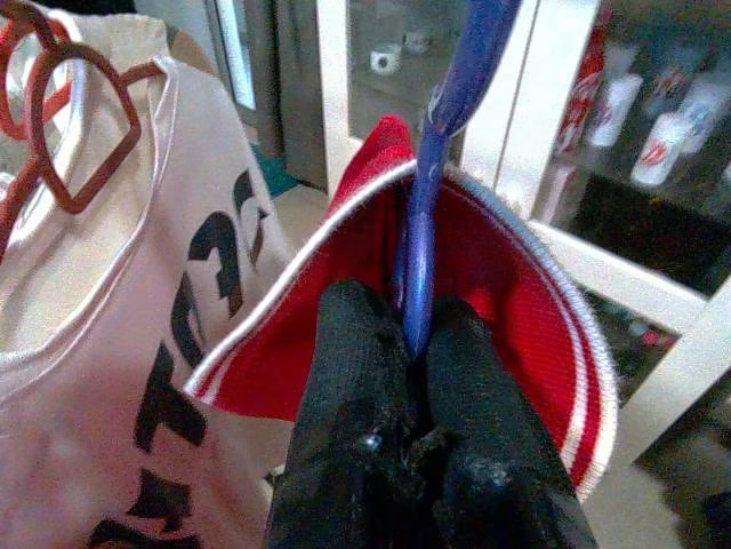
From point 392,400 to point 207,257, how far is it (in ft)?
0.868

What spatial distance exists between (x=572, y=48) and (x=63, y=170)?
0.535 meters

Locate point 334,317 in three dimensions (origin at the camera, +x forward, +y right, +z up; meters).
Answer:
(0.077, -0.005, -0.008)

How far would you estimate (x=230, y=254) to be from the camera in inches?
12.81

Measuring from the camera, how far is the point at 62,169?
213 mm

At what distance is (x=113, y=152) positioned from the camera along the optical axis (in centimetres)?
22.9

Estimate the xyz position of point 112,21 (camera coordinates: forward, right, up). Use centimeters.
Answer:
(23.4, -12.9, 12.6)

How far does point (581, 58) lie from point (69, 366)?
58.5 centimetres

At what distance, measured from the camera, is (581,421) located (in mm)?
90

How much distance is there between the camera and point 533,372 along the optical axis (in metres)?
0.099

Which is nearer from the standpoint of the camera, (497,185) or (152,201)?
(152,201)

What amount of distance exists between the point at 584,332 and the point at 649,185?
0.639 metres

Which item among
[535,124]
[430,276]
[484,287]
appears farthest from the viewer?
[535,124]

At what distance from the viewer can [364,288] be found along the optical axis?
3.36 inches

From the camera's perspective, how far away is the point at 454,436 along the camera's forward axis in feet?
0.197

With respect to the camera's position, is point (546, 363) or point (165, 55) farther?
point (165, 55)

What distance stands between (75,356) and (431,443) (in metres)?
0.212

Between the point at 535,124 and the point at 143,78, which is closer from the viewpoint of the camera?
the point at 143,78

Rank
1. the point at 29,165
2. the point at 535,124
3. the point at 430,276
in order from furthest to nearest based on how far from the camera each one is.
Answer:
1. the point at 535,124
2. the point at 29,165
3. the point at 430,276

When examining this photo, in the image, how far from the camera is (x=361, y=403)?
2.40 inches

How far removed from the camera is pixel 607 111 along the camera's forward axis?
1.994 ft

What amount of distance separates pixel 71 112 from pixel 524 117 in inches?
21.19

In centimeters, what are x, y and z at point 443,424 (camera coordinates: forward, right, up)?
(6.2, 1.0, -2.1)
